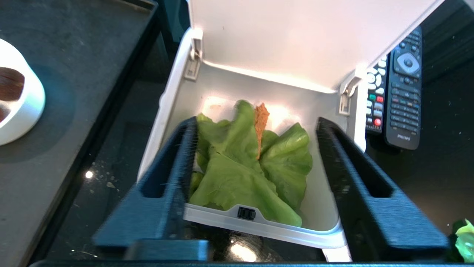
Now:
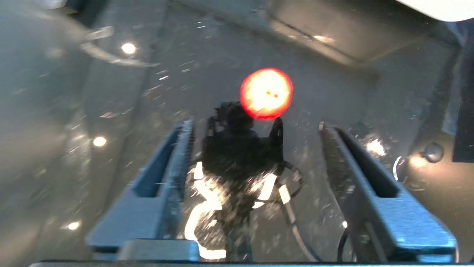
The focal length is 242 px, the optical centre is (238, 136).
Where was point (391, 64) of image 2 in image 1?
[265, 255]
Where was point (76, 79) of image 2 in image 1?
out of view
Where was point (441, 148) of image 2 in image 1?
out of view
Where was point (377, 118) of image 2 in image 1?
out of view
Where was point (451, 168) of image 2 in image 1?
out of view
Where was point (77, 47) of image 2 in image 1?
out of view
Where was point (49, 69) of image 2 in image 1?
out of view
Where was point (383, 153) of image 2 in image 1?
out of view
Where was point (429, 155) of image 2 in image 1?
out of view
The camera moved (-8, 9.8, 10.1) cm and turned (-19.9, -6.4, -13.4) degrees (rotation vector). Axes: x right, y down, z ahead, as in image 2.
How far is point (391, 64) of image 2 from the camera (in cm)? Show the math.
In image 1: (265, 255)
Lens distortion: small
With the camera's turn undone = (265, 255) rotated by (19.9, 6.4, 13.4) degrees = (272, 170)
Parallax in x = 272 - 391 = -119 px
Pixels from centre = 272 - 238 = 34 px
Depth = (focal length × move right - pixels from centre × move ahead) / parallax = (242 × (-8) - 34 × 10.1) / (-119) = (-1936 - 343.4) / (-119) = -2279.4 / (-119) = 19.2 cm
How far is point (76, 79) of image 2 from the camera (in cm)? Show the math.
In image 1: out of view, so can't triangulate
Depth ≈ 18.2 cm
